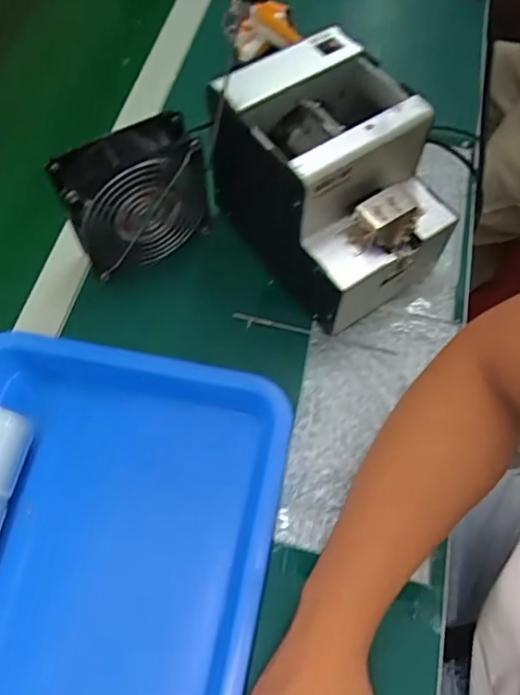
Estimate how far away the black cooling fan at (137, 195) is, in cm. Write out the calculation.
Edges: (65, 210), (203, 151)
Actual span ≈ 13.1 cm
Span in the image = sqrt((203 - 65)^2 + (210 - 151)^2) = 150 px
Focal length ≈ 560 px
Depth = focal length * actual span / span in the image = 560 * 13.1 / 150 = 48.9 cm
